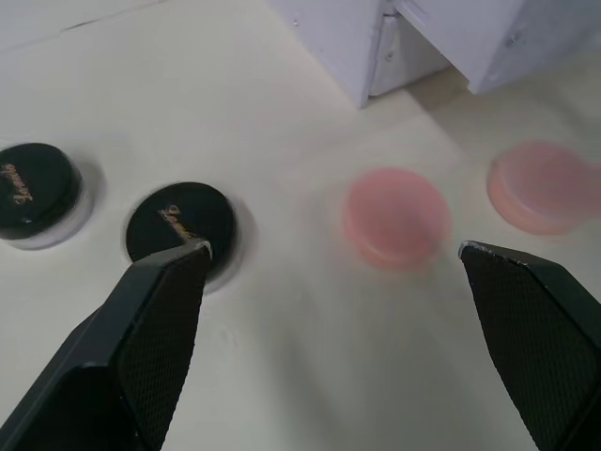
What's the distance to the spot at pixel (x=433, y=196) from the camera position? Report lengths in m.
0.194m

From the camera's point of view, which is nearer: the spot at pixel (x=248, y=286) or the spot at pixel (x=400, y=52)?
the spot at pixel (x=248, y=286)

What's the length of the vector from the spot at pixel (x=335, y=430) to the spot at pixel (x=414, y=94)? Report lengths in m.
0.207m

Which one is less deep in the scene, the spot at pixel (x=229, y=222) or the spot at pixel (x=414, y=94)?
the spot at pixel (x=229, y=222)

